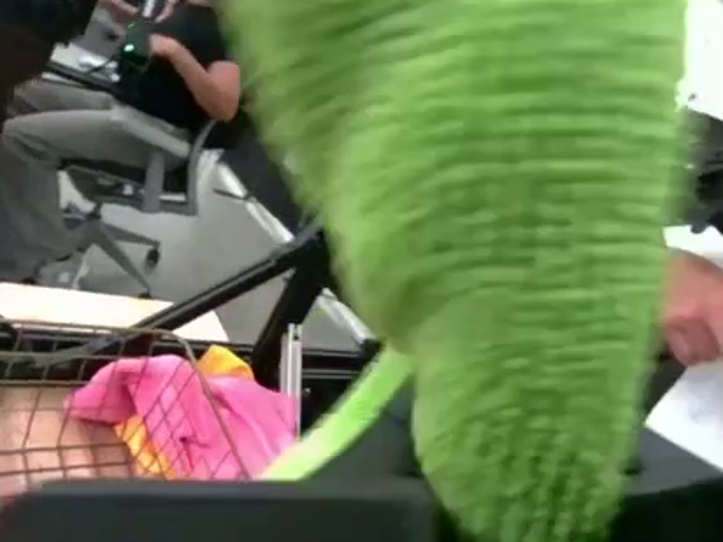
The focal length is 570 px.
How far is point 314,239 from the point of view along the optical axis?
73.3cm

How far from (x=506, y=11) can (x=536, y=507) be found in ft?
0.166

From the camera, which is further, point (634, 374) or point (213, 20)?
point (213, 20)

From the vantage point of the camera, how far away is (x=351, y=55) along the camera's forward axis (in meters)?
0.064

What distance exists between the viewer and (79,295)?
30.14 inches

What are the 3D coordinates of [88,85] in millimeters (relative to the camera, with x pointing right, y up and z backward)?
(-791, 546, -1782)

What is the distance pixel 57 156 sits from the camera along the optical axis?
74.44 inches

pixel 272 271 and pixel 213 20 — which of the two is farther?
pixel 213 20

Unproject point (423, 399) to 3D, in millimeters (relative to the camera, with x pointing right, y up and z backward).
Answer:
(7, -14, -64)

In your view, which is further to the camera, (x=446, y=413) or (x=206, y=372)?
(x=206, y=372)

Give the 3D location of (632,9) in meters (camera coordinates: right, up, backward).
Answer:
(0.026, 0.025, -0.052)

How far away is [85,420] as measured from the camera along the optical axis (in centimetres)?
62.7

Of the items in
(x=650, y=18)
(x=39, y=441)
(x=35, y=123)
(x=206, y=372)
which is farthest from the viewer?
(x=35, y=123)

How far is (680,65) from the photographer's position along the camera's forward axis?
5.2 cm

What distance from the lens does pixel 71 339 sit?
675mm

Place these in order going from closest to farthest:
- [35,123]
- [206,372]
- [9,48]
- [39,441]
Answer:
[9,48], [39,441], [206,372], [35,123]

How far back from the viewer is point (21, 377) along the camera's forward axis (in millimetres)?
633

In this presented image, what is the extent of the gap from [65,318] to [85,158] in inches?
53.61

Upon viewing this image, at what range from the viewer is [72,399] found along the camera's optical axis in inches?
25.26

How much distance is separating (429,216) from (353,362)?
35.66 inches

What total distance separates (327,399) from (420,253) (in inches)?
33.99

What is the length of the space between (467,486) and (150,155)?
2.050 m
